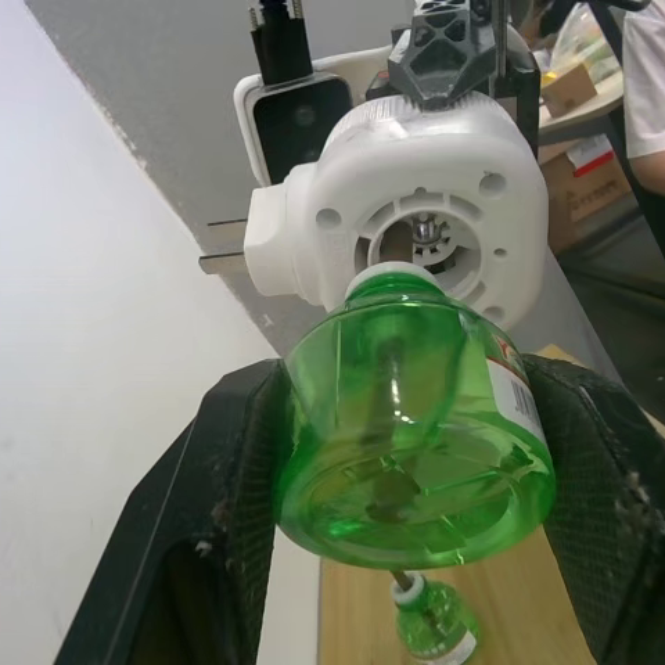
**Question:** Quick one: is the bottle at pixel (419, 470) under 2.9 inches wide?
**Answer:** yes

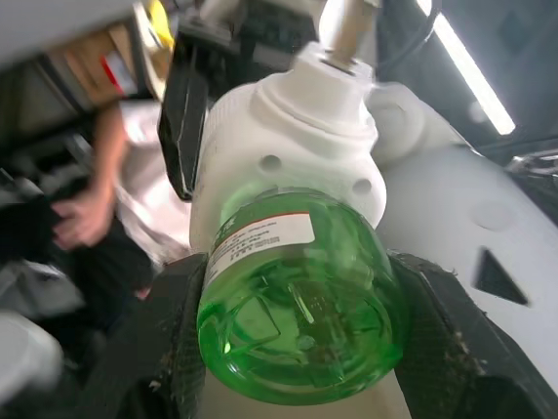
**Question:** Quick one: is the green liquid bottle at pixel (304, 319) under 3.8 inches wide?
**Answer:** yes

